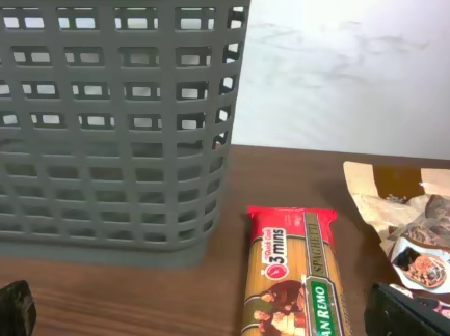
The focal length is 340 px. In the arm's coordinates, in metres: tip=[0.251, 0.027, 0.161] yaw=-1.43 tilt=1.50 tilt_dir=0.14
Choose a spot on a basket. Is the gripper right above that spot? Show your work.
Basket: at (18, 96)
Spot straight below the gripper: below the picture
Gap right in the picture: about -0.132 m
Gap up in the picture: about 0.168 m
Picture right, in the arm's axes = (cos(yaw), sin(yaw)) = (cos(-1.43), sin(-1.43)) = (0.140, -0.990)
Picture up, in the arm's axes = (-sin(yaw), cos(yaw)) = (0.990, 0.140)
Move = gap right * picture right + gap up * picture up = -0.132 * (0.140, -0.990) + 0.168 * (0.990, 0.140) = (0.148, 0.154) m
Target = tip + move = (0.251, 0.027) + (0.148, 0.154) = (0.399, 0.181) m
Distance to move = sqrt(0.148^2 + 0.154^2) = 0.214 m
Lined up (within 0.02 m)? 0.214 >= 0.02, so no
